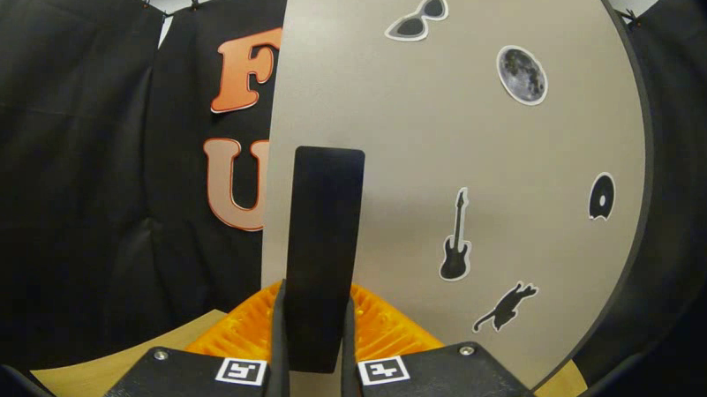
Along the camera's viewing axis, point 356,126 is 167 mm out.
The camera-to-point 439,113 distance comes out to 169 mm.
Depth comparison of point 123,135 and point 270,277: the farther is point 123,135.
